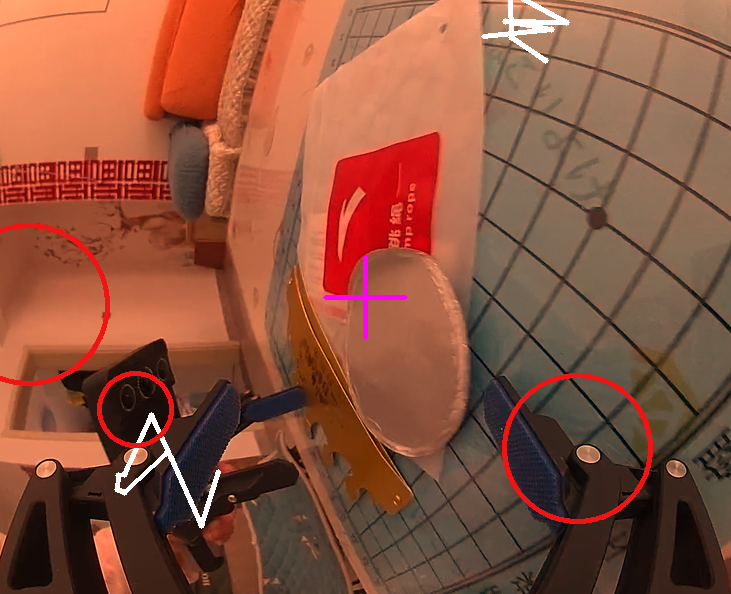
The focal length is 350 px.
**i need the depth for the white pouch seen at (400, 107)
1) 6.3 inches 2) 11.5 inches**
1)

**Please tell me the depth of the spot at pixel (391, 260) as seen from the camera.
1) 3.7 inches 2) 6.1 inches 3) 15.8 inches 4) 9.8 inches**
2)

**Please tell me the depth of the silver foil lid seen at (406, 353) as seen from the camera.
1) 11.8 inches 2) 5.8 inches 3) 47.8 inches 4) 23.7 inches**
2)

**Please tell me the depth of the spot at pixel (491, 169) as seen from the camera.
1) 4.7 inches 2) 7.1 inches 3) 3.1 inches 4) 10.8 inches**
1)

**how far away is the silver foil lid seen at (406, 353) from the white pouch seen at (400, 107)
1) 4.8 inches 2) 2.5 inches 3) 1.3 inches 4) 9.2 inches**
1)

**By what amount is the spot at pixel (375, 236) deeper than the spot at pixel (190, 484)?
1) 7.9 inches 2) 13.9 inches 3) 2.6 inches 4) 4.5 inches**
4)

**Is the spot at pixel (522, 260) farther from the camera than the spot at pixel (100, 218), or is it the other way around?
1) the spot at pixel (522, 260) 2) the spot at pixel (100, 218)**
2)

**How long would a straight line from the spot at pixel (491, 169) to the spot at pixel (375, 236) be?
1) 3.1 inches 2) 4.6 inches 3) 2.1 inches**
1)

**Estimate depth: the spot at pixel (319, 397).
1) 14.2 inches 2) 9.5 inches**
2)

